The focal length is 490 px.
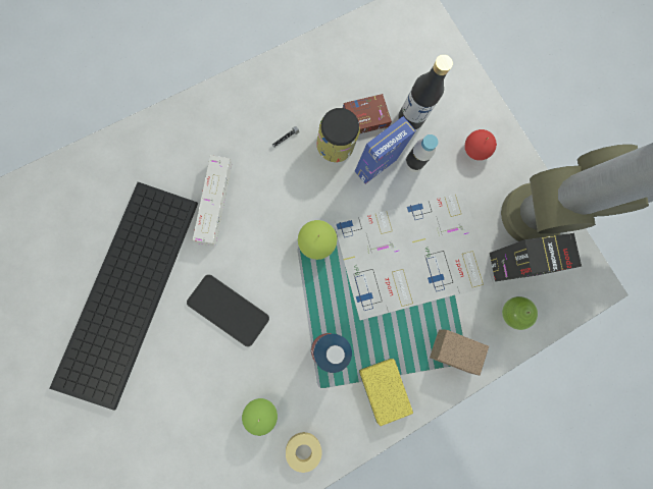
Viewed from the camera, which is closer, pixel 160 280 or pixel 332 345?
pixel 332 345

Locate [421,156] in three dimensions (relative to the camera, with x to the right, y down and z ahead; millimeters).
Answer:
(191, -177, 987)

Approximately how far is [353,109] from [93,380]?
0.756m

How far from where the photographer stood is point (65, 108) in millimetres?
1840

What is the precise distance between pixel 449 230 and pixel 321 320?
0.335 meters

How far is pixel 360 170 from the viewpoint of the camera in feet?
3.376

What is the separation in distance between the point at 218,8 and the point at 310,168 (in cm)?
125.0

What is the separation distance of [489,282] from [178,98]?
2.548 feet

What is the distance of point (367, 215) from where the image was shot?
105.1 centimetres

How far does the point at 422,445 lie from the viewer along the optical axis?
1.742 metres

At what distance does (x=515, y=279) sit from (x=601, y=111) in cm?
135.5

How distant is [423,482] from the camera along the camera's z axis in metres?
1.722

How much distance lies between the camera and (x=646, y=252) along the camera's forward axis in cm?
193.2

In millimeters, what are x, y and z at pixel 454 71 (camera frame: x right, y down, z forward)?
(293, -396, 1125)

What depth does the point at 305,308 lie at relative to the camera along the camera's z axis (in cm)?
100.9

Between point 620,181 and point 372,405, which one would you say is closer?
point 620,181

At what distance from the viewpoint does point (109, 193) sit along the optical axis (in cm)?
101.6

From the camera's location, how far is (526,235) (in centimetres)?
103.7

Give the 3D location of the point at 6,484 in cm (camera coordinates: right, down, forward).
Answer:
(-59.3, 44.5, 91.1)

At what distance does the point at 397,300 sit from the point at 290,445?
357 millimetres
